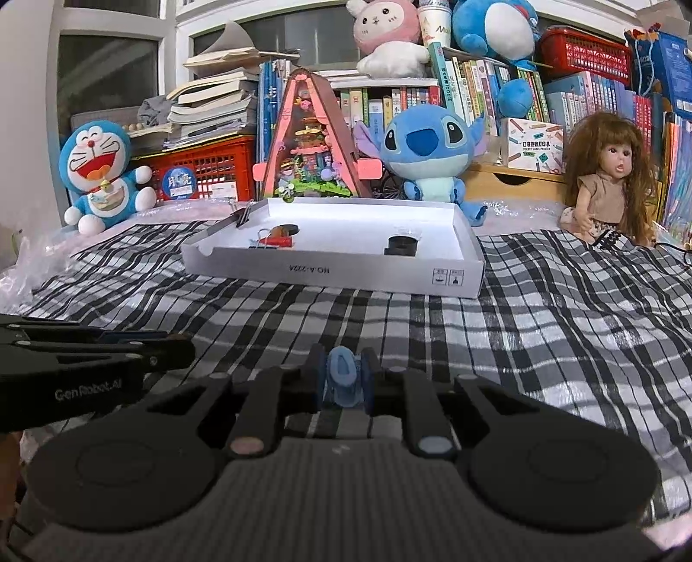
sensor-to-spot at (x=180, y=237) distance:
42 cm
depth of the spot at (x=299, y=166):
52 cm
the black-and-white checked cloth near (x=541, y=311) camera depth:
23 cm
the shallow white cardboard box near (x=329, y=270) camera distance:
28 cm
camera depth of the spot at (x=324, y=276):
29 cm
